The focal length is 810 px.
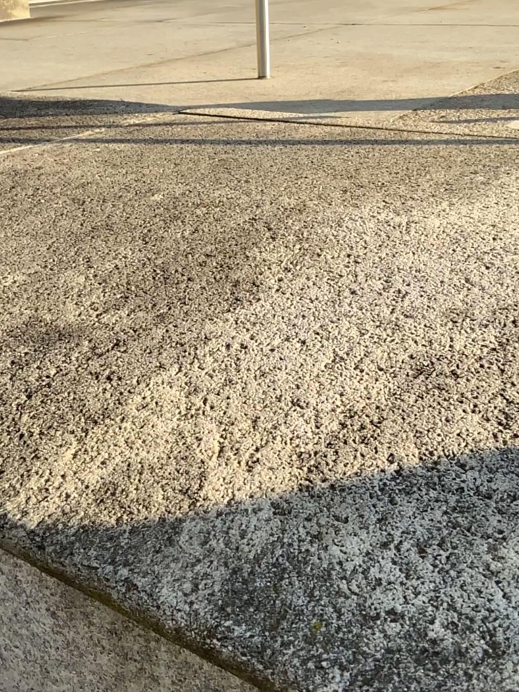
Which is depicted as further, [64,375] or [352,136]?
[352,136]

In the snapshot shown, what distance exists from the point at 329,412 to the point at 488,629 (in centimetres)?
25

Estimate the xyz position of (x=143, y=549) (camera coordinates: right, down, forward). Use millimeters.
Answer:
(-80, 141, 556)

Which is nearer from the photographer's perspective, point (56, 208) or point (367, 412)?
point (367, 412)

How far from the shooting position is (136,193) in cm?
130

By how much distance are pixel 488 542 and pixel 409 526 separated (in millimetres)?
53

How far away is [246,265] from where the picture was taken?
1003 millimetres

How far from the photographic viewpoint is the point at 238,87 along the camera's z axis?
2.39 m

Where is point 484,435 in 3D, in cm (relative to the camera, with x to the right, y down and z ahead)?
(18, 7, 64)

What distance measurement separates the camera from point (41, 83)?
258 centimetres

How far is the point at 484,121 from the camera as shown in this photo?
177 centimetres

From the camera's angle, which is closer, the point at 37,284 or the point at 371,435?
the point at 371,435

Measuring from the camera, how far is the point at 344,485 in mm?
601

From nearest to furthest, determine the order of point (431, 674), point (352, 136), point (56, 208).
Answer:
point (431, 674)
point (56, 208)
point (352, 136)

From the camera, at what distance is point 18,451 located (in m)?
0.67

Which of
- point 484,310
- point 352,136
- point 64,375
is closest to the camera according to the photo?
point 64,375

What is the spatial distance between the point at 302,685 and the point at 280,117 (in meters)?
1.56

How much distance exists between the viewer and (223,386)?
29.2 inches

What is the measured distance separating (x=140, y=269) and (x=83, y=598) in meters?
0.41

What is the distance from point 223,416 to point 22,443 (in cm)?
17

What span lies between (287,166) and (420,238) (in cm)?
43

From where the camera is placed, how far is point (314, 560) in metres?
0.54

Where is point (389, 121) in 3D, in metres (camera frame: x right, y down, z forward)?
(0.28, -0.49, 1.76)
